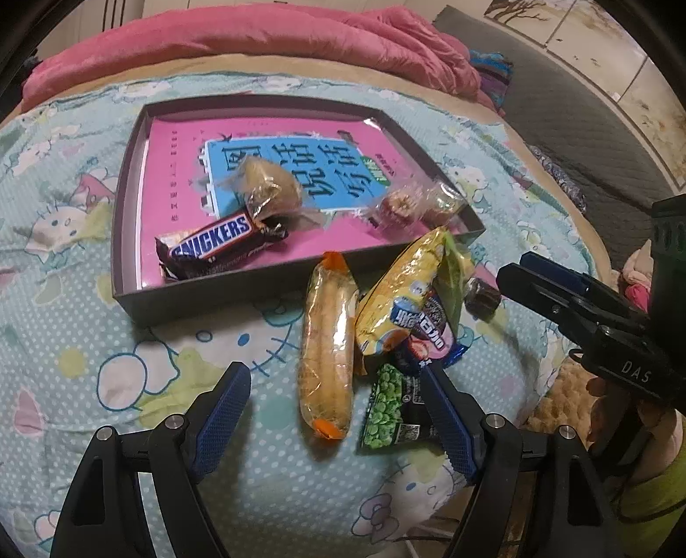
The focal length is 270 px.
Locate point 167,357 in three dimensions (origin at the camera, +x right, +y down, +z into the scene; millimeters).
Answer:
(-96, 41, 120)

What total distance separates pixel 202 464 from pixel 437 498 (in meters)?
0.176

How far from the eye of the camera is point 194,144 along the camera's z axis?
20.5 centimetres

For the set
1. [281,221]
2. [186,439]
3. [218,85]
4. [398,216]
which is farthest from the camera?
[218,85]

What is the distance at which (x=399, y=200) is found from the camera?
20.7 centimetres

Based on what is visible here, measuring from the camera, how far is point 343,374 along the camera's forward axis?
0.124 m

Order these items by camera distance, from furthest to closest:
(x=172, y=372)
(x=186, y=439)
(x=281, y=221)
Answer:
1. (x=281, y=221)
2. (x=172, y=372)
3. (x=186, y=439)

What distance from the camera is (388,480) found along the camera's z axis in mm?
135

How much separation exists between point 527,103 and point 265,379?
1.798 metres

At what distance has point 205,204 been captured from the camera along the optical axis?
0.177 m

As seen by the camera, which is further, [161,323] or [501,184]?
[501,184]

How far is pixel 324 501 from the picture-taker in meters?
0.115

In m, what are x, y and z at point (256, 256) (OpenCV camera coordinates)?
(-0.056, -0.015, 0.169)

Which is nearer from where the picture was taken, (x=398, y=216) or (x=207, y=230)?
(x=207, y=230)

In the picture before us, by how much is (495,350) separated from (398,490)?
0.478 feet

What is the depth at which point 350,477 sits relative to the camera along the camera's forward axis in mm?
127

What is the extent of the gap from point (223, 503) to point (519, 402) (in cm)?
25.4

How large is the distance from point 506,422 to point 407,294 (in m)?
0.094

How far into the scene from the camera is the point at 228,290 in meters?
0.136

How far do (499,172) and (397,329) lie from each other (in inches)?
19.75

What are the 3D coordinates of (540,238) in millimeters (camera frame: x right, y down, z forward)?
(342, -75, 375)

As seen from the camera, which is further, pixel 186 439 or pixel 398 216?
pixel 398 216

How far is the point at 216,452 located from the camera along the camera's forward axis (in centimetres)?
6.9
